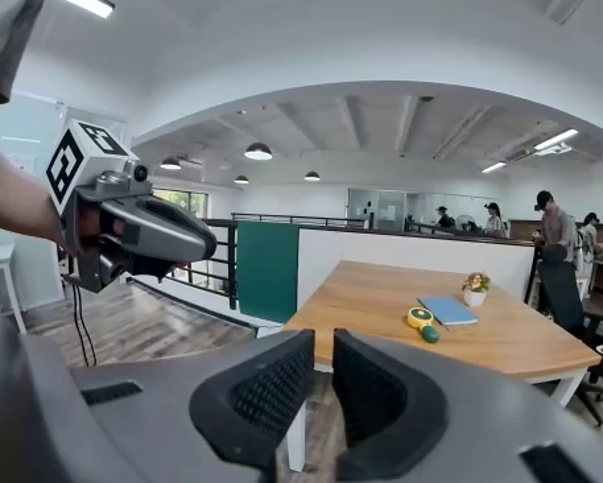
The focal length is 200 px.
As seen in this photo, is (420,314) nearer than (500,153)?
Yes

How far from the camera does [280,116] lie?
429.5 centimetres

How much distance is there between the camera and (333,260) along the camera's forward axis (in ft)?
4.813

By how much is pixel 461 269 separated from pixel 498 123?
14.197 feet

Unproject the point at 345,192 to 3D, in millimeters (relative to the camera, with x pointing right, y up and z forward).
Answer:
(1370, 1584, 6143)

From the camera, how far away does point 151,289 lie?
2.501 meters

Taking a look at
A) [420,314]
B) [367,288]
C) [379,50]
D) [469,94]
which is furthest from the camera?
[379,50]

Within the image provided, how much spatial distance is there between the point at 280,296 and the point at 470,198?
22.013 ft

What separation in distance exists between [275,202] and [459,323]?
6630mm

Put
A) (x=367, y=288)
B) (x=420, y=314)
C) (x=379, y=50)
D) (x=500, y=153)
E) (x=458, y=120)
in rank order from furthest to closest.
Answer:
(x=500, y=153)
(x=458, y=120)
(x=379, y=50)
(x=367, y=288)
(x=420, y=314)

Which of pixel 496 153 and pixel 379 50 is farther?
pixel 496 153

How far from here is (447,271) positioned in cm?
115.7

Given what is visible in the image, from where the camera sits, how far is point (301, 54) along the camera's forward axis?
4.627 feet

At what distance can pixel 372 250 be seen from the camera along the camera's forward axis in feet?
4.419

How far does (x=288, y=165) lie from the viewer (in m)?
6.533

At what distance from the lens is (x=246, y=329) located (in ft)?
6.070

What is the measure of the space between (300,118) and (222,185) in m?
3.462

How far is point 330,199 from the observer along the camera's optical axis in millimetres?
6289

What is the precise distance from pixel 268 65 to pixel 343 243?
182.4cm

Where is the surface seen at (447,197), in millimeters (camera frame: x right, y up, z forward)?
(4628, 1400, 5256)

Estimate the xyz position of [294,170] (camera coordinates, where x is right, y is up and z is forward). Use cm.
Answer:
(-25.3, 236.0, 649.7)

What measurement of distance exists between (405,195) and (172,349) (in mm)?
6538

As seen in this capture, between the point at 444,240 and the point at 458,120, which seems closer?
the point at 444,240
